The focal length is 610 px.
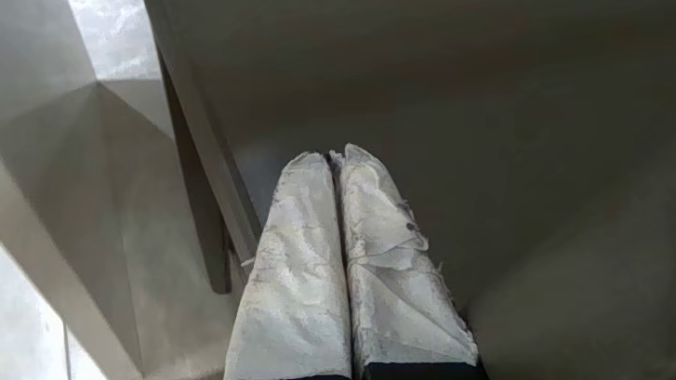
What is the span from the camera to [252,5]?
34.2cm

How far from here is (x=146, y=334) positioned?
0.832m

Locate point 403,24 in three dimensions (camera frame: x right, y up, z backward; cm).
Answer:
(3.4, 8.9, -33.4)

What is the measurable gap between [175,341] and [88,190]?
0.809ft

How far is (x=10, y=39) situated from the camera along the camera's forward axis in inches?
20.61

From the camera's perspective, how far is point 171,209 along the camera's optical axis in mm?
955

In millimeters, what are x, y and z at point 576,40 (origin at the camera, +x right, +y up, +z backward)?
(127, 80, -340)

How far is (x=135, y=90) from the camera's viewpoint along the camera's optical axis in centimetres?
110.0

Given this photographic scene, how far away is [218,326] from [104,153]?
35.7 cm

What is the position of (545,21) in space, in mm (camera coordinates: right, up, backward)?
(112, 92, -346)

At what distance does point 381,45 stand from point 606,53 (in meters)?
0.122

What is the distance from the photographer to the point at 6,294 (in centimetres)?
85.4

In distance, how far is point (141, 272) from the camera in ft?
2.915

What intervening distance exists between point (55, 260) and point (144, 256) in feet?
1.252

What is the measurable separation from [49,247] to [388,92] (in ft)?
1.158

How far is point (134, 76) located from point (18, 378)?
58.5 centimetres

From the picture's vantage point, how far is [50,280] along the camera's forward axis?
54.5 cm

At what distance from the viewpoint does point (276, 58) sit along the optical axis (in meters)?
0.327
